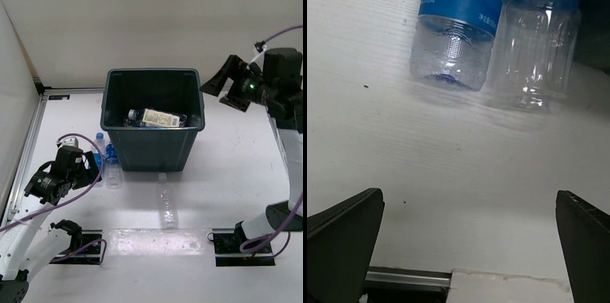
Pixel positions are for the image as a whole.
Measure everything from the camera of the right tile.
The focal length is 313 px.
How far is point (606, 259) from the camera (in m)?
0.09
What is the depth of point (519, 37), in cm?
25.2
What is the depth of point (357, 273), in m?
0.12
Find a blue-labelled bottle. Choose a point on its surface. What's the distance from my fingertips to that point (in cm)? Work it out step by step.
Where the fingertips would meet: pixel (467, 196), depth: about 14.9 cm
Blue-labelled bottle: pixel (455, 23), depth: about 22.1 cm
Forward = object depth - fingertip depth = 22.1 - 14.9 = 7.2 cm
Right of the fingertips: about -1.1 cm
Down from the fingertips: about -11.5 cm
Straight-line distance = sqrt(forward^2 + right^2 + down^2) = sqrt(7.2^2 + (-1.1)^2 + (-11.5)^2) = 13.6 cm
